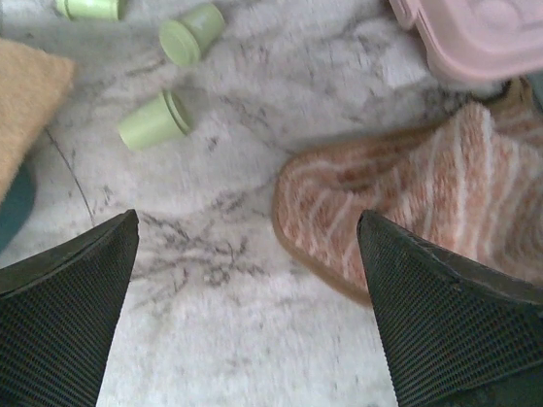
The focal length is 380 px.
**Am I, at my fingertips, closer than 3.4 inches to the pink tray at <481, 0>? Reply YES or NO.**
NO

